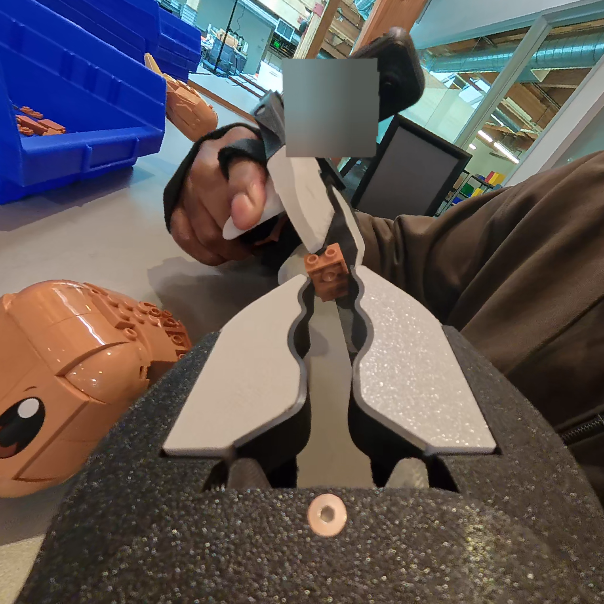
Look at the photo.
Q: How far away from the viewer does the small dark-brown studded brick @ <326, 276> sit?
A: About 13.3 cm.
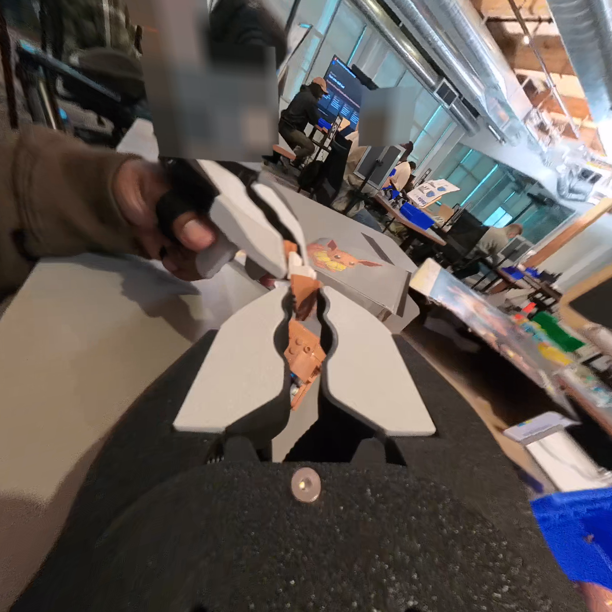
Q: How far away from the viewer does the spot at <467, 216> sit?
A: About 354.5 cm.
